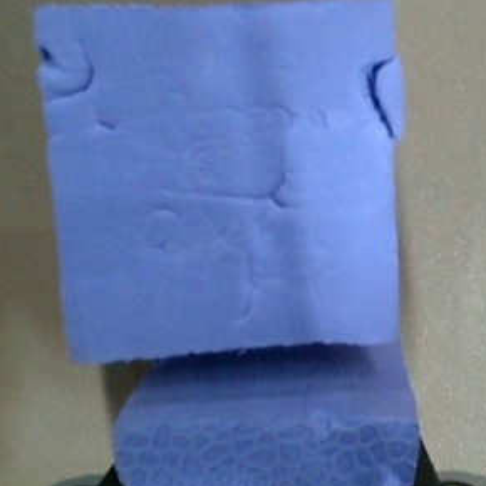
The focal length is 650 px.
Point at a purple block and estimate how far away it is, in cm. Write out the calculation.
Pixel: (267, 485)
Edges: (120, 479), (417, 472)
Size in pixels = √((417 - 120)² + (479 - 472)²) = 297 px
Physical size ≈ 5.2 cm
Depth = focal length · physical size / size in pixels = 650 · 5.2 / 297 = 11.4 cm
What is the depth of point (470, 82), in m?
0.168
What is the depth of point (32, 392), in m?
0.175
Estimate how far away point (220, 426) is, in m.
0.112
